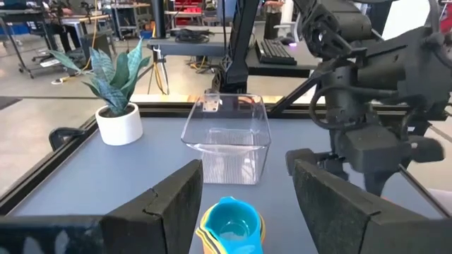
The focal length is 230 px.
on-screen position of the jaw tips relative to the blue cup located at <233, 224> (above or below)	above
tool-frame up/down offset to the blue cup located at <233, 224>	19 cm down
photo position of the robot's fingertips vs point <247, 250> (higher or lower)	higher
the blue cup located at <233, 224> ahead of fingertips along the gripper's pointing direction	16 cm
